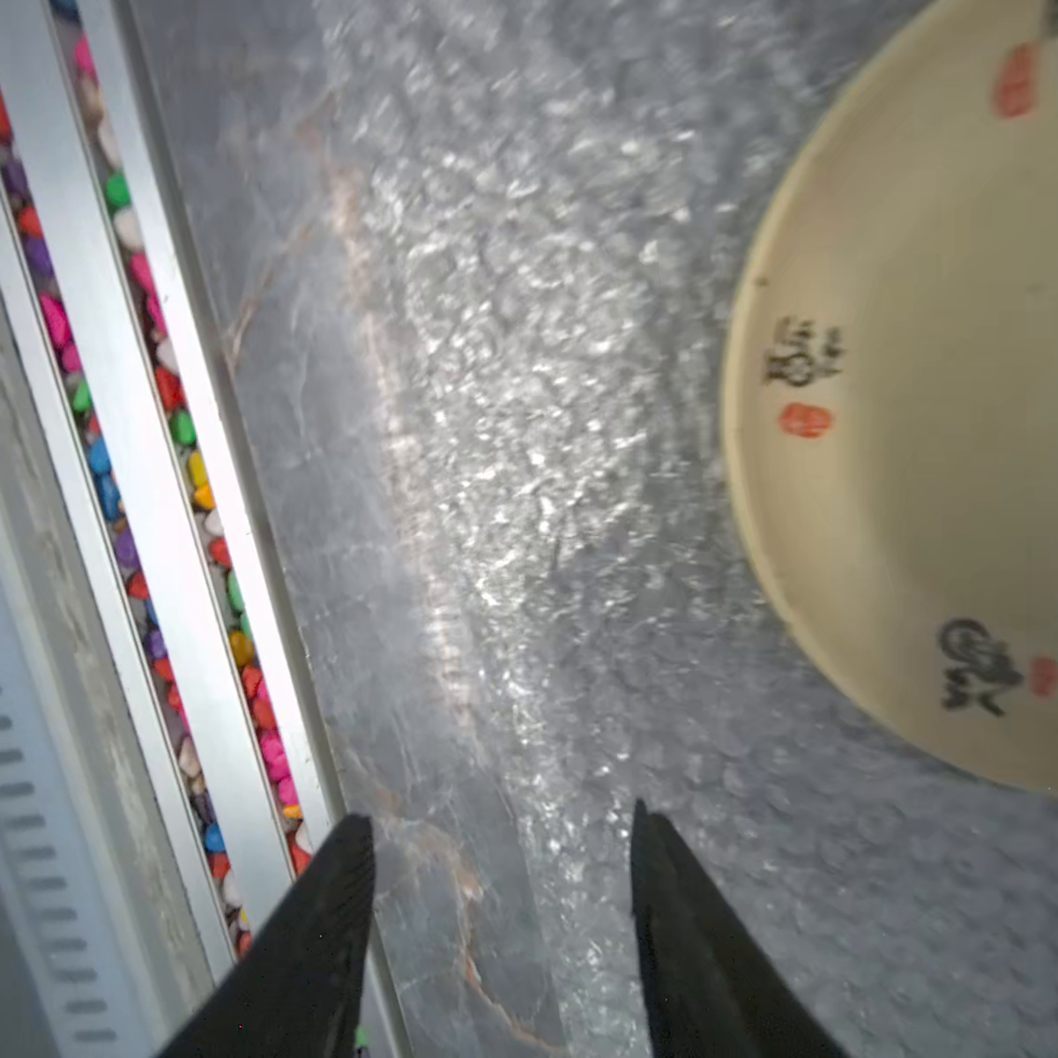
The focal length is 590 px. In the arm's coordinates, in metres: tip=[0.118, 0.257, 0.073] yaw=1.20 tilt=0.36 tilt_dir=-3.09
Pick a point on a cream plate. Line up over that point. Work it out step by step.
Cream plate: pixel (1033, 346)
Where the gripper would land: (526, 694)
Offset right in the picture ~ 0.105 m
Offset up in the picture ~ 0.081 m
Picture right, in the arm's axes = (cos(yaw), sin(yaw)) = (cos(1.20), sin(1.20)) = (0.362, 0.932)
Picture up, in the arm's axes = (-sin(yaw), cos(yaw)) = (-0.932, 0.362)
Move = offset right * picture right + offset up * picture up = 0.105 * (0.362, 0.932) + 0.081 * (-0.932, 0.362) = (-0.037, 0.127) m
Target = tip + move = (0.118, 0.257) + (-0.037, 0.127) = (0.081, 0.384) m
Length of the move = sqrt((-0.037)**2 + 0.127**2) = 0.132 m
Lined up already (within 0.02 m)? 0.132 >= 0.02, so no
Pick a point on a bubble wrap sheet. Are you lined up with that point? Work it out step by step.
Bubble wrap sheet: pixel (481, 185)
Where the gripper would land: (526, 694)
Offset right in the picture ~ -0.012 m
Offset up in the picture ~ 0.117 m
Picture right, in the arm's axes = (cos(yaw), sin(yaw)) = (cos(1.20), sin(1.20)) = (0.362, 0.932)
Picture up, in the arm's axes = (-sin(yaw), cos(yaw)) = (-0.932, 0.362)
Move = offset right * picture right + offset up * picture up = -0.012 * (0.362, 0.932) + 0.117 * (-0.932, 0.362) = (-0.113, 0.031) m
Target = tip + move = (0.118, 0.257) + (-0.113, 0.031) = (0.005, 0.288) m
Length of the move = sqrt((-0.113)**2 + 0.031**2) = 0.117 m
Lined up (within 0.02 m)? 0.117 >= 0.02, so no
